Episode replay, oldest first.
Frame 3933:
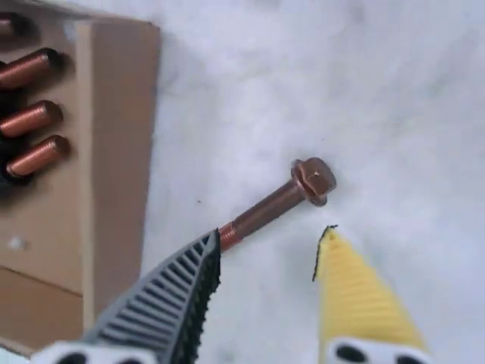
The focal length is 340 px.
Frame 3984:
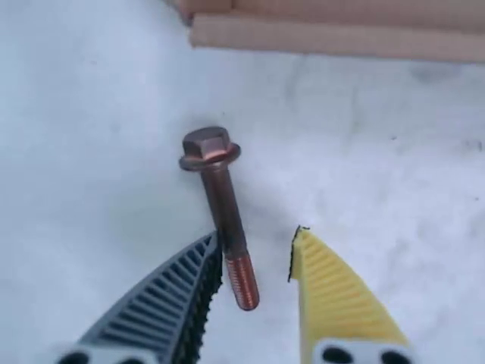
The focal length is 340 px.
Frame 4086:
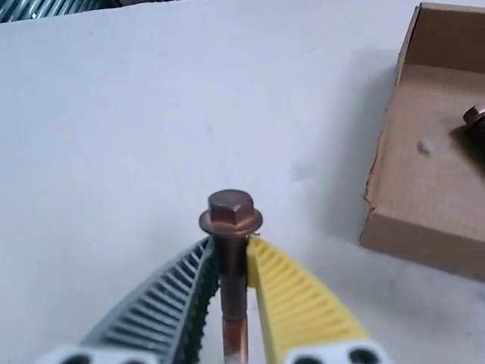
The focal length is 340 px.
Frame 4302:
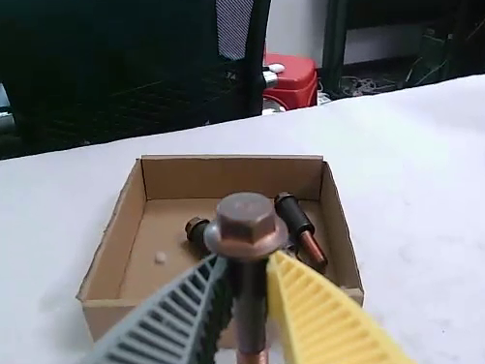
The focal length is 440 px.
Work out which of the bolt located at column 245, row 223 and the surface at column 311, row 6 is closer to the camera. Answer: That's the bolt located at column 245, row 223.
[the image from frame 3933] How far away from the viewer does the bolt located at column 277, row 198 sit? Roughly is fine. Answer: The bolt located at column 277, row 198 sits about 6 inches away.
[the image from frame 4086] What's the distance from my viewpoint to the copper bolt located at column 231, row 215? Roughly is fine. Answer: That's 5 inches.
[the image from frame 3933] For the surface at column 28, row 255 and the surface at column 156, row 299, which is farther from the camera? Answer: the surface at column 28, row 255
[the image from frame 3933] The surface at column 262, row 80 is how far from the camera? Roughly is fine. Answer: I'd estimate 6 inches.
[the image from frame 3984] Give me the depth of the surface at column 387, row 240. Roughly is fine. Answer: That's 6 inches.
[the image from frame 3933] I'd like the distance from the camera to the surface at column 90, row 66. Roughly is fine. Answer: Somewhere near 5 inches.
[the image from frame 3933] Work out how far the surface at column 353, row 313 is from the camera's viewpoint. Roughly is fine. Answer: Estimated at 4 inches.
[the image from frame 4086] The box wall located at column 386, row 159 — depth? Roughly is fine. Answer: It's about 9 inches away.
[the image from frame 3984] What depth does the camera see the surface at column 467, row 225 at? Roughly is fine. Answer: Maybe 6 inches.
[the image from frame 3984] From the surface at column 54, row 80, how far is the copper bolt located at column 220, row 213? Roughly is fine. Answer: Close to 3 inches.
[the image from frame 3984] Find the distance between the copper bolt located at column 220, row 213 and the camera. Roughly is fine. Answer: About 5 inches from the camera.
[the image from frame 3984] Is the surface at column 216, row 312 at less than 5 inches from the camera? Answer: No.
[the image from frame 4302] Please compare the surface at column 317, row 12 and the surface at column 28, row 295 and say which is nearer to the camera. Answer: The surface at column 28, row 295 is closest.
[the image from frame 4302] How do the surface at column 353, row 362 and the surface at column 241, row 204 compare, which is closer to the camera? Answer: Going with the surface at column 353, row 362.
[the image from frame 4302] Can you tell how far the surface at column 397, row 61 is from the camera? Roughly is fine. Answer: Roughly 90 inches.
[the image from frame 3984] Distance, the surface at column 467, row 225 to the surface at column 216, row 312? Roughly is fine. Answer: Looks like 5 inches.
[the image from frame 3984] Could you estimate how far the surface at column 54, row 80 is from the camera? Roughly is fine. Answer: I'd say 5 inches.
